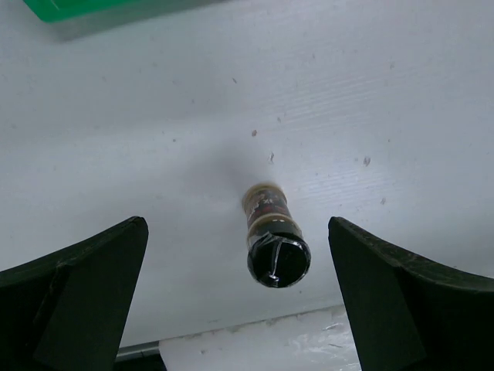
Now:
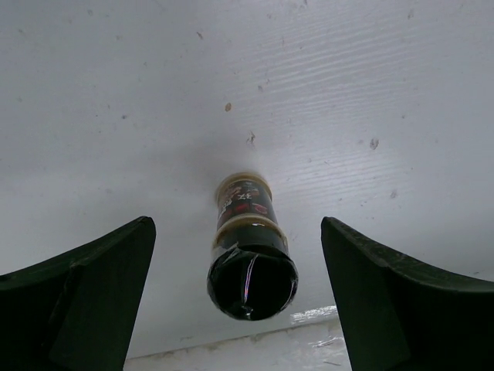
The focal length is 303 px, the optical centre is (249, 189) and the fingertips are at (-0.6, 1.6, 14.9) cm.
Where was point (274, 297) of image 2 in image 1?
[294, 269]
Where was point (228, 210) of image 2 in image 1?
[257, 211]
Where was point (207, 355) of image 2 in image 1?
[229, 337]
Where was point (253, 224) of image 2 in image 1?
[277, 219]
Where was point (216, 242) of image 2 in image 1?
[251, 232]
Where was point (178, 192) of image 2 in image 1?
[213, 198]
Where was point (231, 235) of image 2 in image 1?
[262, 227]
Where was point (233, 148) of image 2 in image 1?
[257, 164]
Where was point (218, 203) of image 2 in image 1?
[246, 206]
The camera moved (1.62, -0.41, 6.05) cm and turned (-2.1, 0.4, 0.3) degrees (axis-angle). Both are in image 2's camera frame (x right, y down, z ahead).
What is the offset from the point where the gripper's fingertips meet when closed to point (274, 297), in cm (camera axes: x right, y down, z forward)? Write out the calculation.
Match in image 1: (294, 269)
Lens distortion: small
Without the rotation = (294, 269) rotated by (2.1, -0.4, -0.3) degrees = (292, 257)
Parallax in y = 257 - 297 = -40 px
Pixels from centre = 257 - 189 = 68 px
Depth = (focal length * move down - pixels from centre * move ahead) / parallax = (303 * (-0.41) - 68 * 6.05) / (-40) = (-124.23 - 411.4) / (-40) = -535.63 / (-40) = 13.4 cm
Right of the camera = (x - centre x) * depth / focal length = (274 - 249) * 13.4 / 303 = 1.1 cm
Down from the camera = (y - centre y) * depth / focal length = (297 - 189) * 13.4 / 303 = 4.8 cm
Offset = (right, down, depth) - fingertips = (1.1, 4.8, 13.4) - (-0.6, 1.6, 14.9) = (1.7, 3.2, -1.5) cm
Is that point where the fingertips would close? maybe
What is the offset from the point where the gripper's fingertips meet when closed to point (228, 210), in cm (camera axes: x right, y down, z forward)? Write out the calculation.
Match in image 1: (257, 211)
Lens distortion: small
Without the rotation = (257, 211) rotated by (2.1, -0.4, -0.3) degrees = (255, 200)
Parallax in x = 255 - 228 = 27 px
Pixels from centre = 255 - 249 = 6 px
Depth = (focal length * move right - pixels from centre * move ahead) / parallax = (303 * 1.62 - 6 * 6.05) / 27 = (490.86 - 36.3) / 27 = 454.56 / 27 = 16.8 cm
Right of the camera = (x - centre x) * depth / focal length = (228 - 249) * 16.8 / 303 = -1.2 cm
Down from the camera = (y - centre y) * depth / focal length = (210 - 189) * 16.8 / 303 = 1.2 cm
Offset = (right, down, depth) - fingertips = (-1.2, 1.2, 16.8) - (-0.6, 1.6, 14.9) = (-0.6, -0.4, 1.9) cm
Is that point where the fingertips would close? no
